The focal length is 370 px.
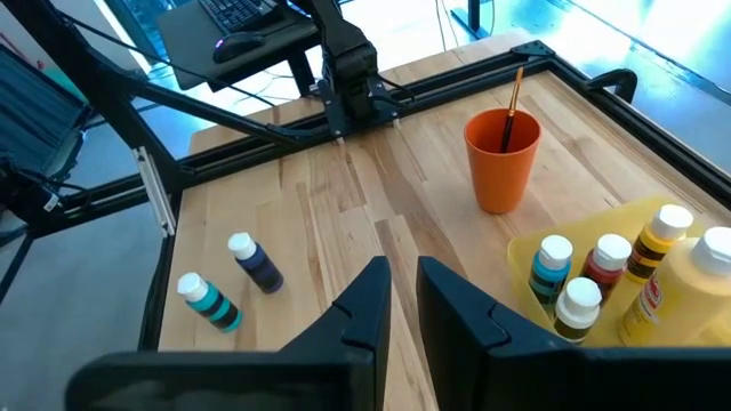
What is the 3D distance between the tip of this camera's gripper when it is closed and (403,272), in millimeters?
373

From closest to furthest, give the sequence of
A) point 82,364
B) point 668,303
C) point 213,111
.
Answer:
1. point 668,303
2. point 213,111
3. point 82,364

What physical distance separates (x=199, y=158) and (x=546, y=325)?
64.0 centimetres

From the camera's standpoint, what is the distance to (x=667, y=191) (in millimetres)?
473

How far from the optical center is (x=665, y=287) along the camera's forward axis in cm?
28.5

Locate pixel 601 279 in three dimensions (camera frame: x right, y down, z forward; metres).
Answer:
(0.217, 0.070, 0.349)

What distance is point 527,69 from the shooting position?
0.693 metres

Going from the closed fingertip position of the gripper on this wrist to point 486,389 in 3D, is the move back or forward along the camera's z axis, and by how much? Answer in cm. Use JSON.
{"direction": "back", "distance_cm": 5.1}

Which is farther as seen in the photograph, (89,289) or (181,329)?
(89,289)

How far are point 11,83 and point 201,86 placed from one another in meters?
2.511

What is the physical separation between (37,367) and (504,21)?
10.857ft

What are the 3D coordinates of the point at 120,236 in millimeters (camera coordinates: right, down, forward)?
(-1333, 168, 1937)

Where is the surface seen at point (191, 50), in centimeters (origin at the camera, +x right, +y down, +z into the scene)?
(-47.5, -40.4, 96.1)

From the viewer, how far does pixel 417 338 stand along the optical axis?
0.415 meters

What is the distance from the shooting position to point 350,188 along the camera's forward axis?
1.959 ft

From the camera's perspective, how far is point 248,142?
70.6cm

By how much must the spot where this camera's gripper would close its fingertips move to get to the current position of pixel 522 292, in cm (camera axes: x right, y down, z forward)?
(14.6, 7.3, 27.7)

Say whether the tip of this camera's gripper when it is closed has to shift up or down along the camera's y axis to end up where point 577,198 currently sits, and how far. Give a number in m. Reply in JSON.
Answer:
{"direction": "up", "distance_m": 0.028}

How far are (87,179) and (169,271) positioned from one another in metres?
2.452

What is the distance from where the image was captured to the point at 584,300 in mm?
304

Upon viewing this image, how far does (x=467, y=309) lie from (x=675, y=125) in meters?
2.176

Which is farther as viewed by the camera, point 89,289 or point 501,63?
point 89,289

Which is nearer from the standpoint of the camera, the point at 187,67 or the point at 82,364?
the point at 187,67

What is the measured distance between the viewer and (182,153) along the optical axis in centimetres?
75.5

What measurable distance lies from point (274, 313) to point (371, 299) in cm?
43.4

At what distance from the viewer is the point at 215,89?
888mm

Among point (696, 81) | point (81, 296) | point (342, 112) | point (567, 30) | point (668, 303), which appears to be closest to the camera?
point (668, 303)
